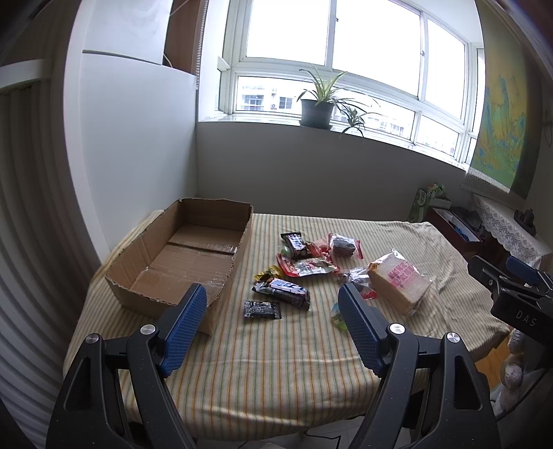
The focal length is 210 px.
Give me the depth of the surface at 443,322.
[A] 41.9 cm [B] 25.0 cm
B
From this vantage point, how far off is the surface at 282,65?
[A] 56.8 cm [B] 119.4 cm
B
How much extra depth does the surface at 287,68 have over the surface at 193,210?
[A] 333.5 cm [B] 77.2 cm [C] 160.4 cm
B
Let me check the distance from the surface at 443,322 to the surface at 193,210.
[A] 106.1 cm [B] 53.9 cm
B
Say whether the surface at 303,51 sits closer to the lens than the surface at 281,392 does.
[A] Yes [B] No
B
I'd like the distance from the camera to the surface at 427,110.
[A] 497.5 cm [B] 131.1 cm [C] 318.9 cm [D] 204.4 cm
B
Tell me the distance between the surface at 303,51 and the surface at 282,65.
[A] 42.3 cm [B] 21.4 cm
B
